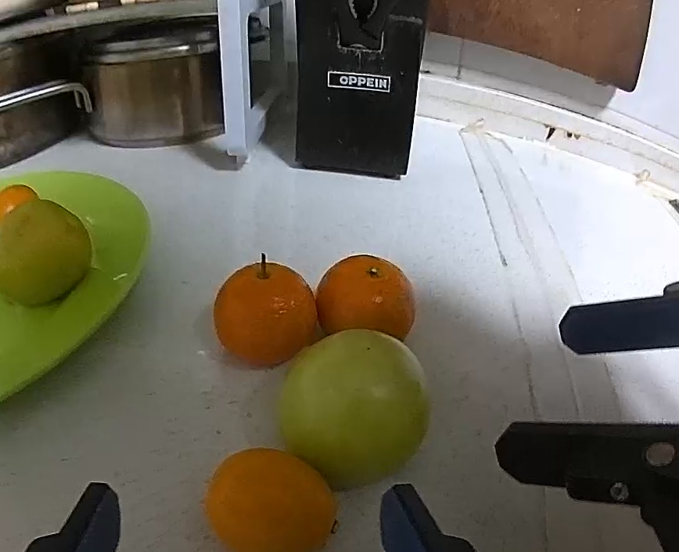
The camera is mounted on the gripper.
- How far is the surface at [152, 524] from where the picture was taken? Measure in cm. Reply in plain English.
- Roughly 12.8 cm from the viewpoint.
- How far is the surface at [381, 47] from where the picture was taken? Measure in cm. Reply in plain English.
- Roughly 29.8 cm from the viewpoint.
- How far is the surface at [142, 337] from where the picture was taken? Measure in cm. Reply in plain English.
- Roughly 19.4 cm from the viewpoint.
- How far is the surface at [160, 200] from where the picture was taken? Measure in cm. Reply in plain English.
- Roughly 29.7 cm from the viewpoint.
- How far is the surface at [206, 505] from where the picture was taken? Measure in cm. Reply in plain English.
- Roughly 11.9 cm from the viewpoint.
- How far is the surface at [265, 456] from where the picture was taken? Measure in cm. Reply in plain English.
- Roughly 12.7 cm from the viewpoint.
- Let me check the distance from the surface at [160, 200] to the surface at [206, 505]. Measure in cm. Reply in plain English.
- I'd say 22.6 cm.
